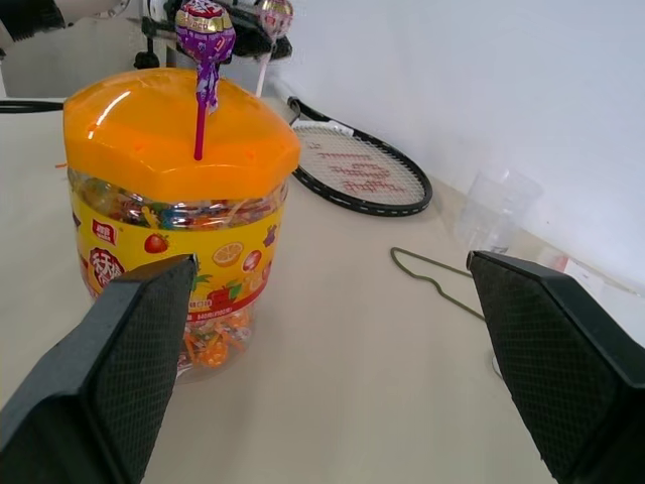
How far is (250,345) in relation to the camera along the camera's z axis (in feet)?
1.229

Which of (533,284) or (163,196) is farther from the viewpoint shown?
(163,196)

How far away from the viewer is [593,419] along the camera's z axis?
0.200 feet

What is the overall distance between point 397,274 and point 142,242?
33.5 centimetres

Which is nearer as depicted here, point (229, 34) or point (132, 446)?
point (132, 446)

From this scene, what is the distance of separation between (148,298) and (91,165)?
18.7 cm

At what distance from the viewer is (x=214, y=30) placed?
0.605ft

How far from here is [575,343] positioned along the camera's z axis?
64 millimetres

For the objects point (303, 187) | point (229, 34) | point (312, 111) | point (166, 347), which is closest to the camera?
point (166, 347)

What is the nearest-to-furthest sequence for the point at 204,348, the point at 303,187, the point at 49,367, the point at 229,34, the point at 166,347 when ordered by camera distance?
the point at 49,367 < the point at 166,347 < the point at 229,34 < the point at 204,348 < the point at 303,187

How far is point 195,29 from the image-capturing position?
18.3 centimetres

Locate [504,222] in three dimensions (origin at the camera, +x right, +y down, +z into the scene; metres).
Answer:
(0.269, -0.025, 0.560)

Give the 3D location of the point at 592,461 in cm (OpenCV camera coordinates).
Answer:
(4.4, 3.5, 6.2)

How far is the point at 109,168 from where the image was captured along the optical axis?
8.70 inches

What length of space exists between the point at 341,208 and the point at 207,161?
39.6cm

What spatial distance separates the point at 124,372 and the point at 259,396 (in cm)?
29.4

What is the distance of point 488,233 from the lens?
0.577 meters

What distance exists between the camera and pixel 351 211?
0.604 m

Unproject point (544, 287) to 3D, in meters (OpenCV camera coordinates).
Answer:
(0.043, 0.009, 0.074)

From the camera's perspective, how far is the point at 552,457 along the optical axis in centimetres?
6.9

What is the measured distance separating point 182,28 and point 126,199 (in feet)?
0.331

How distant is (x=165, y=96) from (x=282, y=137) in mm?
75
